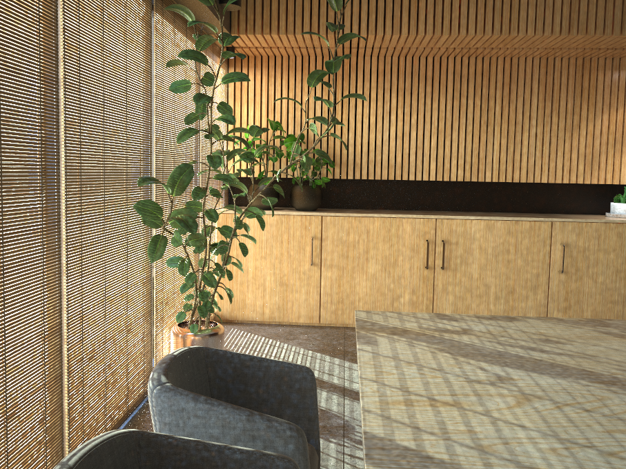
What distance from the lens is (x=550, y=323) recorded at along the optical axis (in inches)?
130

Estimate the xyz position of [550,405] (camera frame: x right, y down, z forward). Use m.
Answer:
(0.81, 0.59, 2.13)

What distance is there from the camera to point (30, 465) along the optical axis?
2.83 metres

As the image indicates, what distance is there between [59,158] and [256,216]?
2008 millimetres

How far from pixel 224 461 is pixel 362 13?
5039 millimetres

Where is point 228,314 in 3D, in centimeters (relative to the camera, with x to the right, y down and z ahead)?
(-95, 89, 687)

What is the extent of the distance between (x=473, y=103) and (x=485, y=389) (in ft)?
17.7

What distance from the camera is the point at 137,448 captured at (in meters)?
1.83

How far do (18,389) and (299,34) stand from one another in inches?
173

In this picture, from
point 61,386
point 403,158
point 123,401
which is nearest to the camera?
point 61,386

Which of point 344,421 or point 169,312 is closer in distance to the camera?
point 344,421

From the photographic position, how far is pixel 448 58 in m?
7.08

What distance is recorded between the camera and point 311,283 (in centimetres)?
679

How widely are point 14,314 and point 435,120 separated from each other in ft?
18.1

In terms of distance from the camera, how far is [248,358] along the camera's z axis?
276cm

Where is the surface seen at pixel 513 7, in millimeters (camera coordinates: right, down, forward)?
(1926, -2176, 5880)

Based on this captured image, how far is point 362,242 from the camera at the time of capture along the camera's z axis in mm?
6716

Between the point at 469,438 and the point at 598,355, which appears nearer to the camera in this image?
the point at 469,438

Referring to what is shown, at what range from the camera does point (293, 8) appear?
5.99 meters

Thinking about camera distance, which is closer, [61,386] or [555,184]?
[61,386]

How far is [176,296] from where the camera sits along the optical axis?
5254 mm

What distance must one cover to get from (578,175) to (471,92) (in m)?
1.56

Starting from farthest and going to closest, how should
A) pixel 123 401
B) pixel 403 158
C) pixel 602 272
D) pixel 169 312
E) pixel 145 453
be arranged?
pixel 403 158
pixel 602 272
pixel 169 312
pixel 123 401
pixel 145 453
